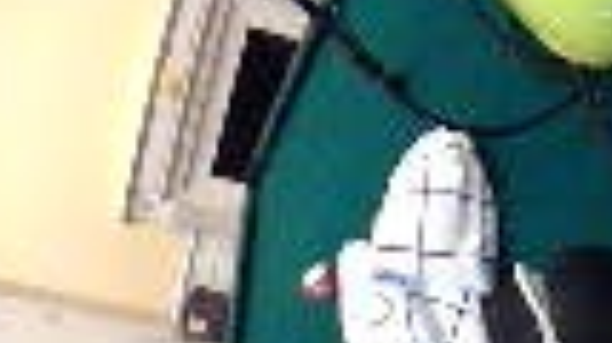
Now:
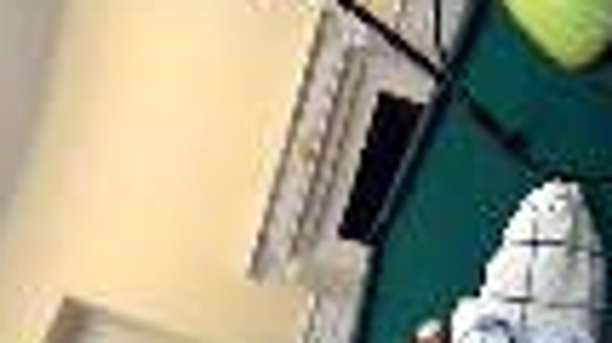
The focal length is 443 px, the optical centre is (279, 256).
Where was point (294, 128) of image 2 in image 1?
[160, 67]
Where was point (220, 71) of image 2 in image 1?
[82, 8]
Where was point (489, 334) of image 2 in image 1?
[384, 284]
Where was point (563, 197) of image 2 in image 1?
[453, 145]
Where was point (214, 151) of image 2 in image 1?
[78, 94]
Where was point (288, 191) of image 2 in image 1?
[157, 132]
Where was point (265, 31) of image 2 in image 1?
out of view
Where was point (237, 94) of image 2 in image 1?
[101, 32]
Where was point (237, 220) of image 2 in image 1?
[104, 166]
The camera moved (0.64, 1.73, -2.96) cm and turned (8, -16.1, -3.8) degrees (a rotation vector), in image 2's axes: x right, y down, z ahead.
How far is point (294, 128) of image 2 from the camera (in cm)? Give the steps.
Same point in image 1: (160, 67)
Lens distortion: too large to triangulate
Depth by eye: about 296.4 cm
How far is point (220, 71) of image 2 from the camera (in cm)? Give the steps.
Same point in image 1: (82, 8)
Lens distortion: too large to triangulate
Depth by eye: about 309.4 cm
